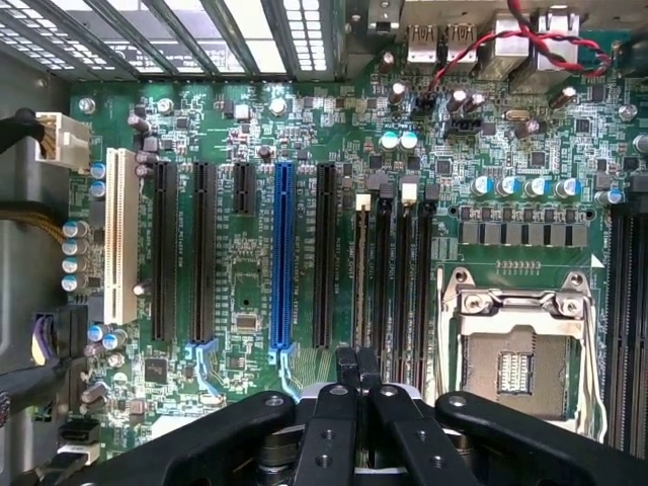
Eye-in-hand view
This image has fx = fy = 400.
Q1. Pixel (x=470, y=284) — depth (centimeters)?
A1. 19.5 cm

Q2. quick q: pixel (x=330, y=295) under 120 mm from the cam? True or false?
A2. False

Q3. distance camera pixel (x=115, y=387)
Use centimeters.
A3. 20.8 cm

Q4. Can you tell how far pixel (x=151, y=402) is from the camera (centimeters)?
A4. 20.6 cm

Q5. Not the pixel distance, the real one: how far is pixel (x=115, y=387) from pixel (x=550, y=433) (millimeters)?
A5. 202 mm

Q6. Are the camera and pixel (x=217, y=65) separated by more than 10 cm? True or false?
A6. True

